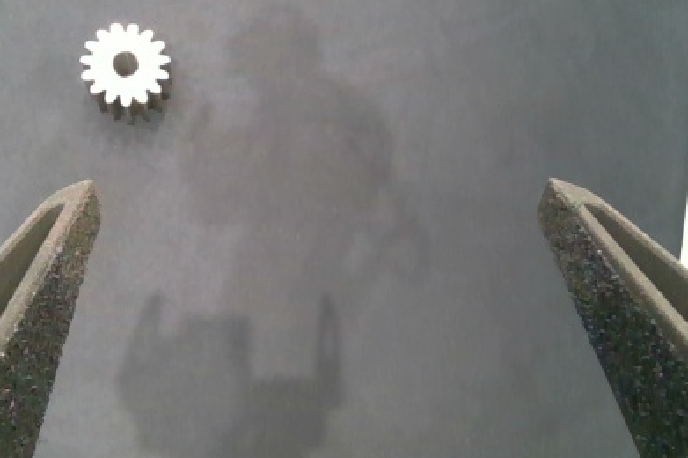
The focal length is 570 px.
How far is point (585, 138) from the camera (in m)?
0.393
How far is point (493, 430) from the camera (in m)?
0.359
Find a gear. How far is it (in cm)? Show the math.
Pixel: (127, 74)
Opposite edges: (126, 27), (126, 115)
Apparent span = 115 − 27 = 88 px
Physical span ≈ 5.2 cm
Depth = focal length × physical span / apparent span = 570 × 5.2 / 88 = 33.7 cm
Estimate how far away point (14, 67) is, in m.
0.350
